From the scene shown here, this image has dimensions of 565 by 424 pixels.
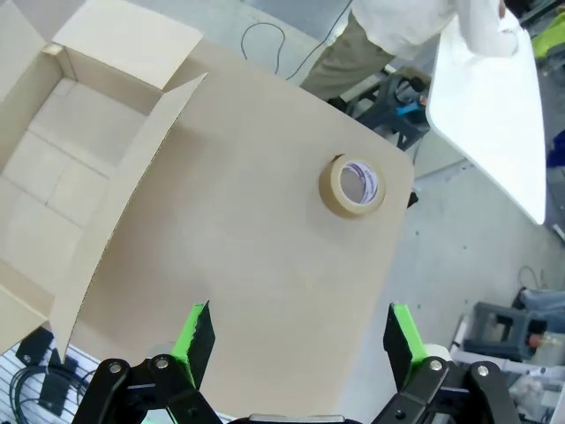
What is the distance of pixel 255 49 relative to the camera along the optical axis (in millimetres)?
1571

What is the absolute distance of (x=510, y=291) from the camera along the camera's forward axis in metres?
1.947

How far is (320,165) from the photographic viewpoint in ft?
1.900

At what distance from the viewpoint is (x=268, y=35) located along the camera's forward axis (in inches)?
63.27

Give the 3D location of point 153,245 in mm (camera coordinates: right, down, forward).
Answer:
(-204, 41, 475)

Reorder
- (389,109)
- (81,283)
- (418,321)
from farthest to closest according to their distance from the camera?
(418,321) > (389,109) > (81,283)

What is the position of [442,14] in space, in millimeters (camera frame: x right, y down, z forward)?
(418, -537, 651)

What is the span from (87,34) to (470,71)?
98.8 cm

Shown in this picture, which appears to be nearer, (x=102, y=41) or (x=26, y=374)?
(x=102, y=41)

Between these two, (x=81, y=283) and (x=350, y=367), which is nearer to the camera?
(x=81, y=283)

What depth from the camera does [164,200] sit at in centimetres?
49.0

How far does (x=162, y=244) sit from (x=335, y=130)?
378 mm

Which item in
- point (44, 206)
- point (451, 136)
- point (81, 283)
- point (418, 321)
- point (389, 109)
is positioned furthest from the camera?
point (418, 321)

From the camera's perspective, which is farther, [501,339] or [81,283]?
[501,339]

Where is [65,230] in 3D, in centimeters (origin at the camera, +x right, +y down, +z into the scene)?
(-34.9, 1.9, 43.3)

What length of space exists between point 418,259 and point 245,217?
1.447 metres

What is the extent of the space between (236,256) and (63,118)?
394mm

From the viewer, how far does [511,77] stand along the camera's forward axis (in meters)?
0.897

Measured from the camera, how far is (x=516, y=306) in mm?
1953

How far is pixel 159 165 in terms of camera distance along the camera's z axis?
1.623 feet

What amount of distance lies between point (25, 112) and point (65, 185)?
162 millimetres

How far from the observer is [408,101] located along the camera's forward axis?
1262 millimetres

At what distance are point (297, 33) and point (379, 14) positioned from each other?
1086 millimetres
